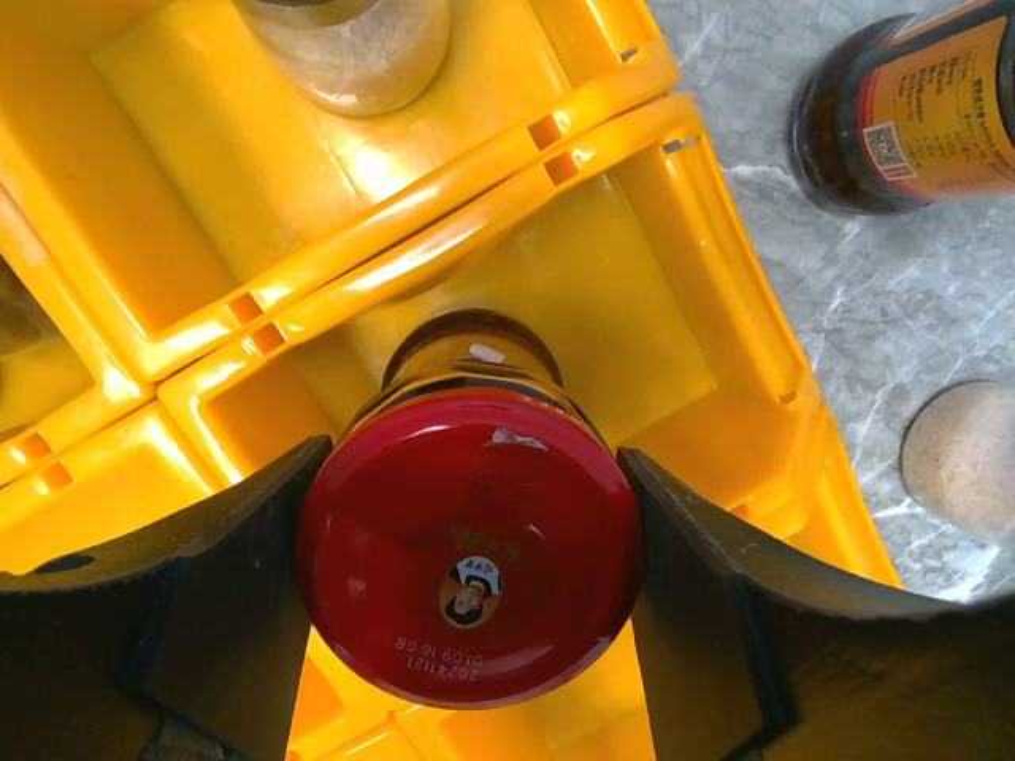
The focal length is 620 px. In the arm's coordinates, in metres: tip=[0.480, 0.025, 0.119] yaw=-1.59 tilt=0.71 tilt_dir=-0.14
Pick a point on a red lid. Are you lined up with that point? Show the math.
Red lid: pixel (470, 527)
Where the gripper would land if it went straight down: (480, 458)
Offset right in the picture ~ -0.005 m
Offset up in the picture ~ 0.002 m
Picture right, in the arm's axes = (cos(yaw), sin(yaw)) = (cos(-1.59), sin(-1.59)) = (-0.019, -1.000)
Picture up, in the arm's axes = (-sin(yaw), cos(yaw)) = (1.000, -0.019)
Move = offset right * picture right + offset up * picture up = -0.005 * (-0.019, -1.000) + 0.002 * (1.000, -0.019) = (0.002, 0.005) m
Target = tip + move = (0.480, 0.025) + (0.002, 0.005) = (0.482, 0.030) m
Distance to move = sqrt(0.002**2 + 0.005**2) = 0.005 m
Lined up (within 0.02 m)? 0.005 < 0.02, so yes
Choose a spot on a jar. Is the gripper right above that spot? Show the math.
Jar: pixel (360, 56)
Where the gripper would land if it went straight down: (480, 458)
Offset right in the picture ~ -0.031 m
Offset up in the picture ~ 0.102 m
Picture right, in the arm's axes = (cos(yaw), sin(yaw)) = (cos(-1.59), sin(-1.59)) = (-0.019, -1.000)
Picture up, in the arm's axes = (-sin(yaw), cos(yaw)) = (1.000, -0.019)
Move = offset right * picture right + offset up * picture up = -0.031 * (-0.019, -1.000) + 0.102 * (1.000, -0.019) = (0.103, 0.029) m
Target = tip + move = (0.480, 0.025) + (0.103, 0.029) = (0.583, 0.054) m
Distance to move = sqrt(0.103**2 + 0.029**2) = 0.107 m
Lined up (within 0.02 m)? 0.107 >= 0.02, so no
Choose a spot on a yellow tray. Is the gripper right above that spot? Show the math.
Yellow tray: pixel (195, 197)
Where the gripper would land if it went straight down: (480, 458)
Offset right in the picture ~ -0.098 m
Offset up in the picture ~ 0.069 m
Picture right, in the arm's axes = (cos(yaw), sin(yaw)) = (cos(-1.59), sin(-1.59)) = (-0.019, -1.000)
Picture up, in the arm's axes = (-sin(yaw), cos(yaw)) = (1.000, -0.019)
Move = offset right * picture right + offset up * picture up = -0.098 * (-0.019, -1.000) + 0.069 * (1.000, -0.019) = (0.071, 0.097) m
Target = tip + move = (0.480, 0.025) + (0.071, 0.097) = (0.551, 0.122) m
Distance to move = sqrt(0.071**2 + 0.097**2) = 0.120 m
Lined up (within 0.02 m)? 0.120 >= 0.02, so no
